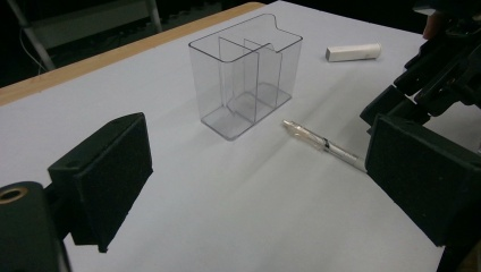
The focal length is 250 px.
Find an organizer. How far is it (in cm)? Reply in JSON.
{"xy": [244, 73], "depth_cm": 24.4}
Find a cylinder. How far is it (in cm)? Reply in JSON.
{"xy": [351, 52], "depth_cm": 41.6}
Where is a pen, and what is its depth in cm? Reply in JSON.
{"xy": [323, 145], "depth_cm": 27.9}
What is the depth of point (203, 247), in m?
0.205
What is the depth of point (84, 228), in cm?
6.3
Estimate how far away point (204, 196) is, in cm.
23.9
